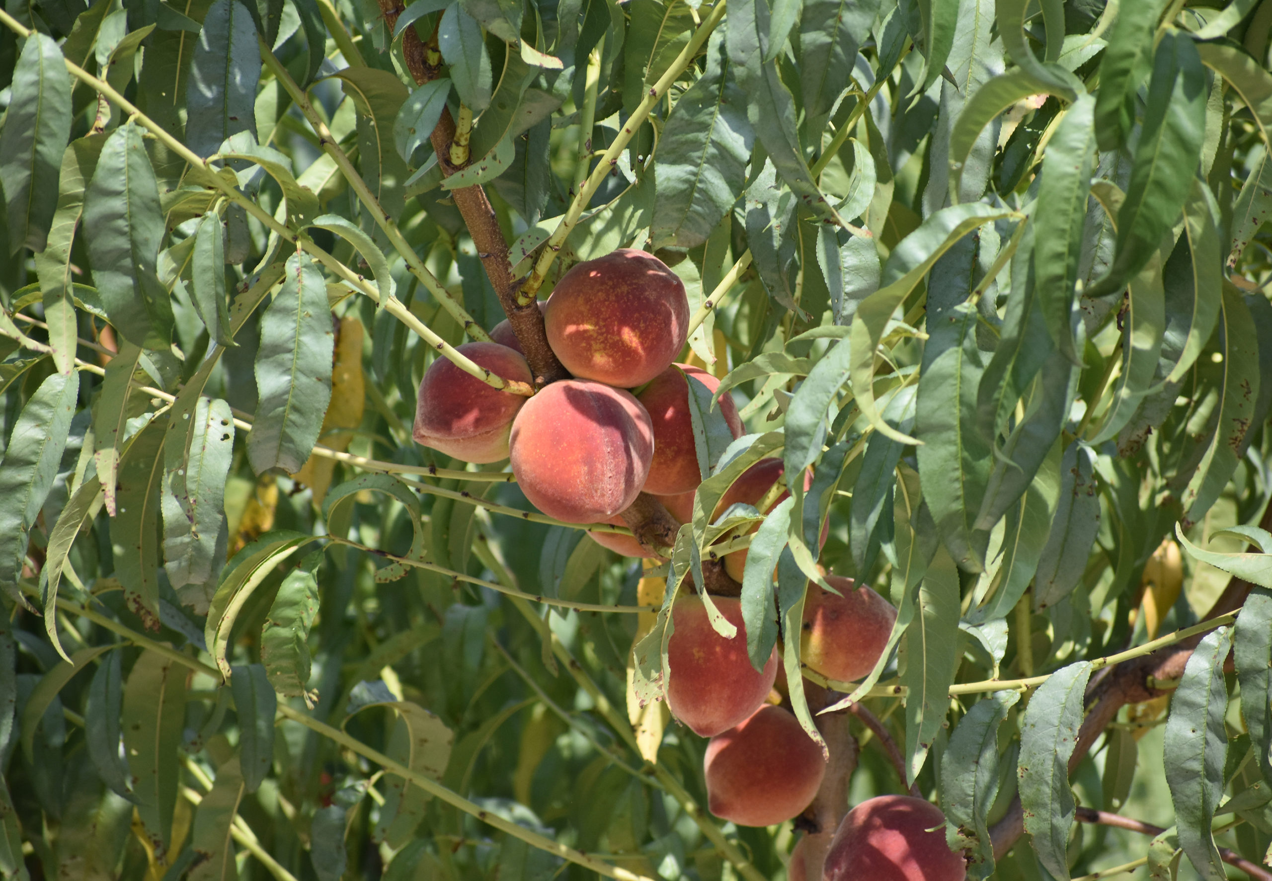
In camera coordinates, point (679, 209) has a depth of 819 millimetres.
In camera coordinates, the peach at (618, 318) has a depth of 904 millimetres.
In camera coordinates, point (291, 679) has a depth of 929 millimetres.
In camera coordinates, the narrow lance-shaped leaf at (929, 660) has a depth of 805 millimetres.
